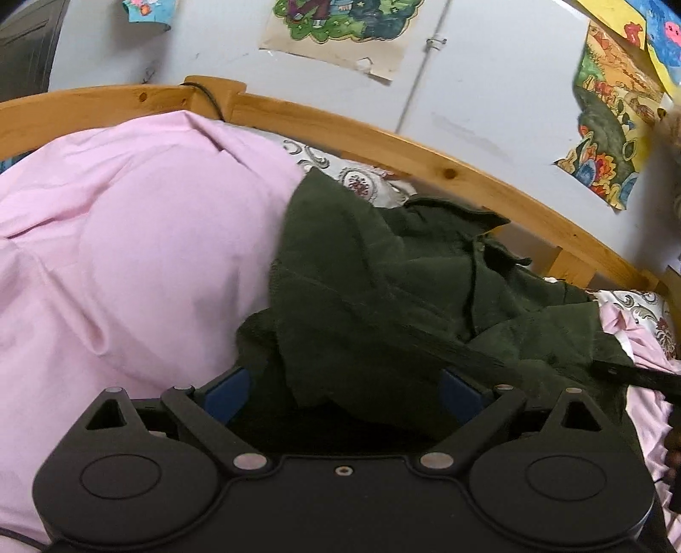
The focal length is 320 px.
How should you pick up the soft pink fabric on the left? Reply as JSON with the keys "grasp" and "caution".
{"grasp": "pinch a loose fold or edge of the fabric", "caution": "lift slowly so it does not snag or drag nearby things along"}
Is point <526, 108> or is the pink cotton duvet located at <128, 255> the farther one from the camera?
Point <526, 108>
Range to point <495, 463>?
5.4 cm
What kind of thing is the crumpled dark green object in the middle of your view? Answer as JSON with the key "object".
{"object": "garment, such as a jacket"}
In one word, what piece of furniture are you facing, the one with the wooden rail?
Bed
